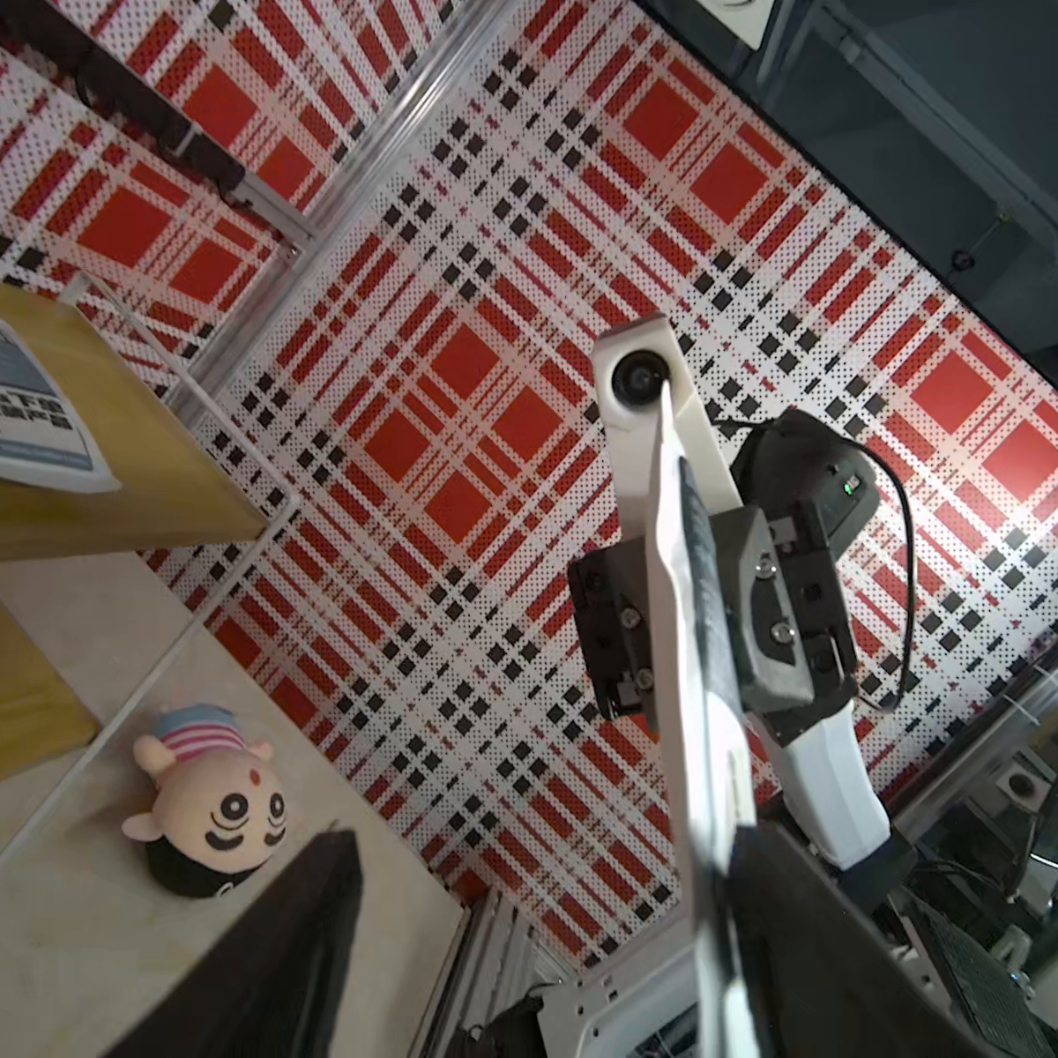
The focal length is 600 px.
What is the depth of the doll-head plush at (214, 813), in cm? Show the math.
Real span ≈ 15.1 cm
Edge pixels: (139, 738), (263, 862)
Span in pixels = √((263 - 139)² + (862 - 738)²) = 175 px
Depth = focal length · real span / span in pixels = 600 · 15.1 / 175 = 51.8 cm
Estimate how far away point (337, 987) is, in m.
0.090
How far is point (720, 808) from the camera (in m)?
0.095
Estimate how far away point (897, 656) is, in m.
0.742
